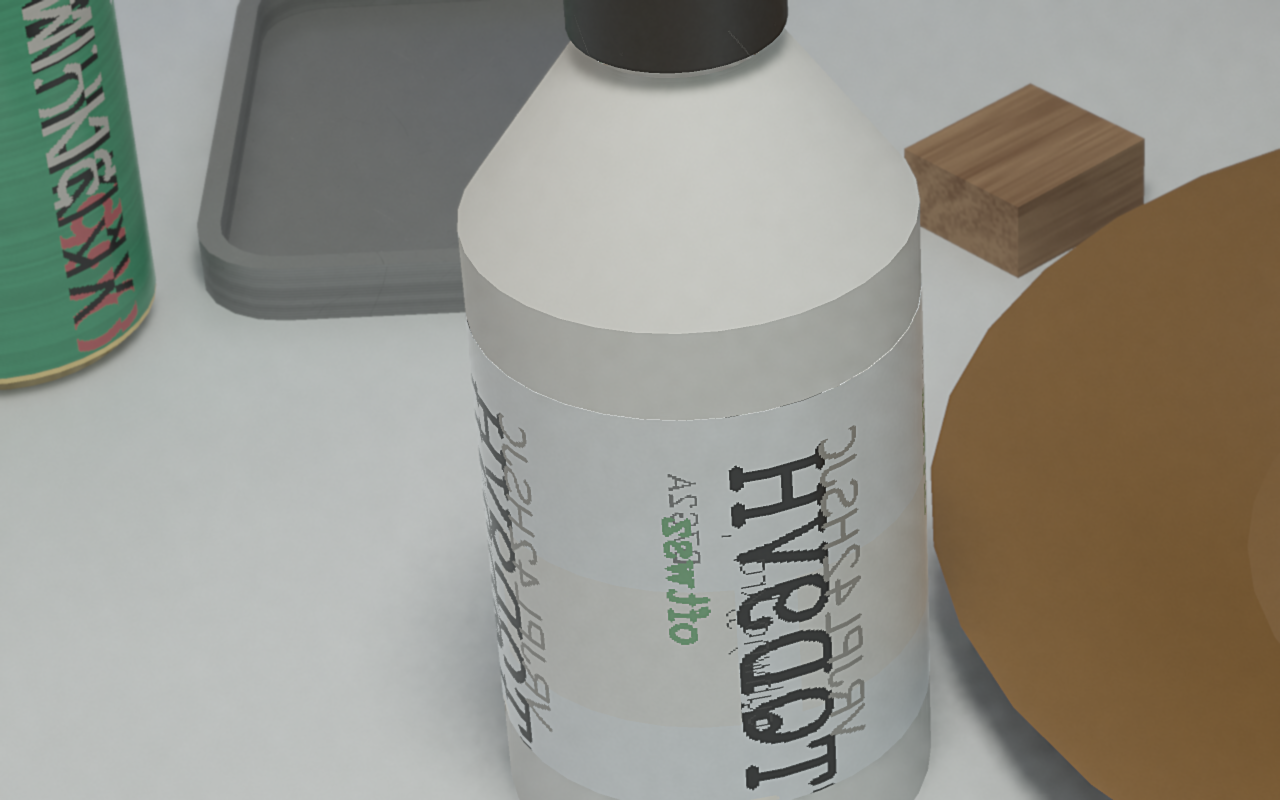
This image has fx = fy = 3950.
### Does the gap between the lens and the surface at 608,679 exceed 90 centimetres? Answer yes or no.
No

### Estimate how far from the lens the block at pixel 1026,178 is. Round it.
70 centimetres

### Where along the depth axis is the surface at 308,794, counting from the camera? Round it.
60 centimetres

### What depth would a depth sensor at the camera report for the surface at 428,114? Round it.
76 centimetres

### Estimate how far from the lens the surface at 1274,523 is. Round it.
63 centimetres

